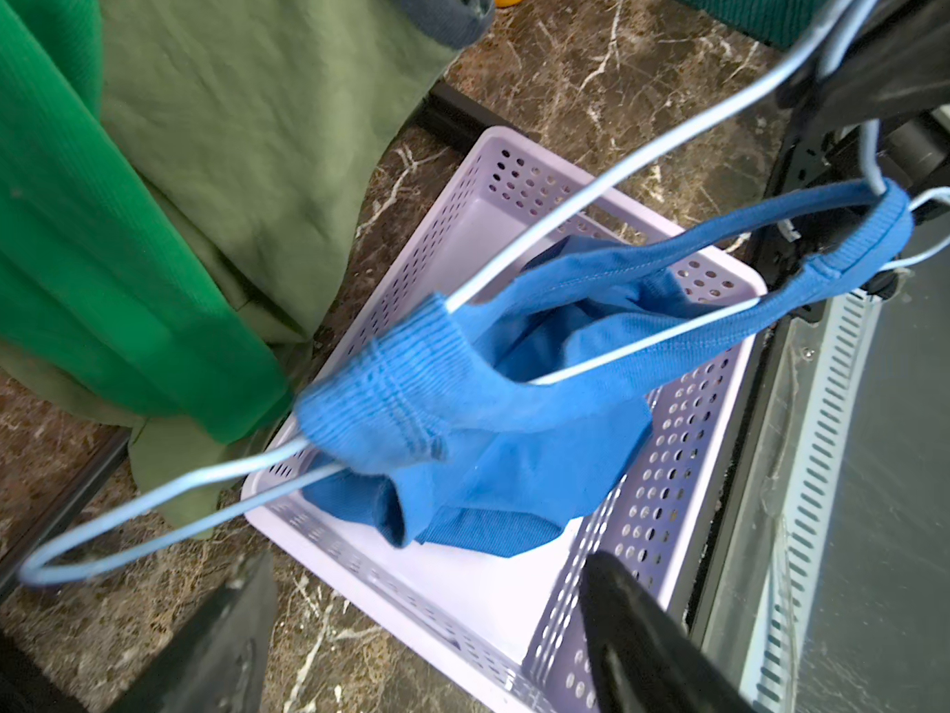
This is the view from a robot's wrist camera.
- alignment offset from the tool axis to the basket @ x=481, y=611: 45 mm to the right; 254 mm down
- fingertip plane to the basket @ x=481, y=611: 150 mm
